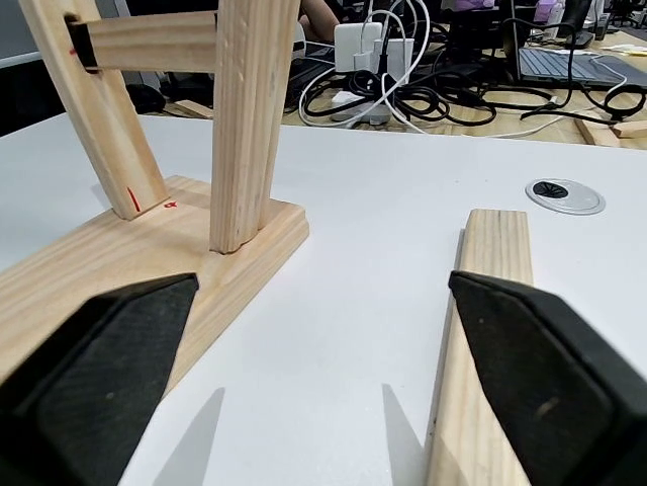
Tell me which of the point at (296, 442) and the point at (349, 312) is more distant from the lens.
point at (349, 312)
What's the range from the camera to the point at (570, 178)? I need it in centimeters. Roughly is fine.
28
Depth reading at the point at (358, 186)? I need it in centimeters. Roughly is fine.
29
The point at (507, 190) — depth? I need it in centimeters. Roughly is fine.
27
